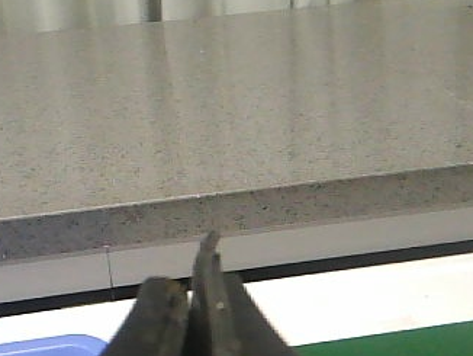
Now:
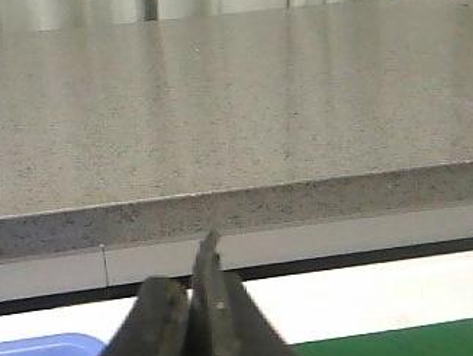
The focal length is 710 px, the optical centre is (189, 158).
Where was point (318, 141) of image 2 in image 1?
[322, 143]
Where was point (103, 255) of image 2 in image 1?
[108, 256]
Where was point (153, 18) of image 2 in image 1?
[156, 19]
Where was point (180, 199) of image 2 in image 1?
[185, 201]
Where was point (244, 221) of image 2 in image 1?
[248, 222]
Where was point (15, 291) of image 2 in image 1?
[20, 292]
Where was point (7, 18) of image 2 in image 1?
[11, 19]
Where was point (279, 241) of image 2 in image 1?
[283, 243]
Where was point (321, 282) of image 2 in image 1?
[325, 284]
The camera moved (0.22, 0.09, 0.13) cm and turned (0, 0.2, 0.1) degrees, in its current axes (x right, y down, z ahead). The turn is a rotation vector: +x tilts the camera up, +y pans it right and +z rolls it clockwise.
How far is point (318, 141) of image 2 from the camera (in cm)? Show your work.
In image 1: (322, 143)
Lens distortion: small
Without the rotation = (322, 143) rotated by (0, -0.2, -0.1) degrees = (319, 143)
Shift in y = 143 − 141 = 2 px, too small to triangulate
Depth by eye ≈ 67.6 cm
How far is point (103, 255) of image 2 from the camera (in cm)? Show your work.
In image 1: (108, 256)
Lens distortion: small
Without the rotation = (108, 256) rotated by (0, -0.2, -0.1) degrees = (106, 256)
Shift in x = 106 − 103 = 3 px, too small to triangulate
Depth by eye ≈ 60.8 cm
